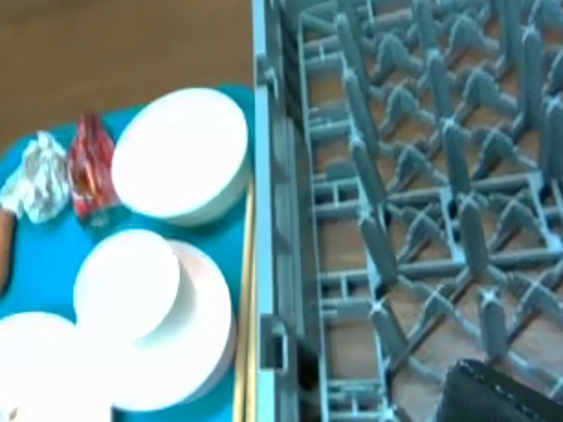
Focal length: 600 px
farther of pixel (118,30) and pixel (356,193) - Pixel (118,30)
pixel (448,310)–pixel (356,193) distance - 4 inches
pixel (191,105) depth estimate - 19 inches
lens-to-pixel (125,292) distance - 15 inches
further back: pixel (448,310) or pixel (305,105) - Pixel (305,105)
